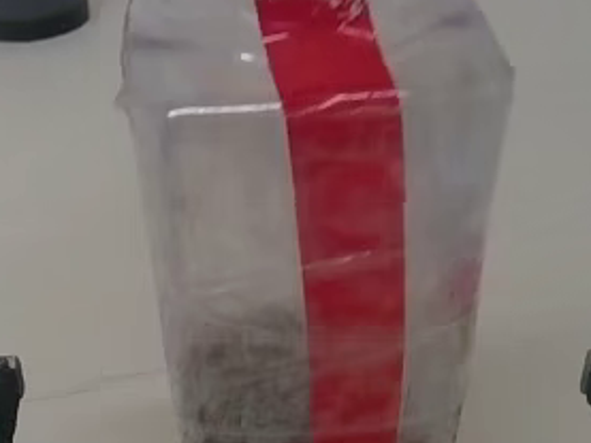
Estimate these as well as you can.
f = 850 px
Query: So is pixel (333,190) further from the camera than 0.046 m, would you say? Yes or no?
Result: Yes.
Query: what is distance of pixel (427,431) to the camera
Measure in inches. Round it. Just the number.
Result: 5
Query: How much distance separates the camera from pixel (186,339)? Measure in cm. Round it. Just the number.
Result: 12
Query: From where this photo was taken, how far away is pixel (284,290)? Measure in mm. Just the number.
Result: 108
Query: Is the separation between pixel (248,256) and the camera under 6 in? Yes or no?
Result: Yes.
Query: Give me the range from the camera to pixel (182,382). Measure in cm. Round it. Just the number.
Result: 12
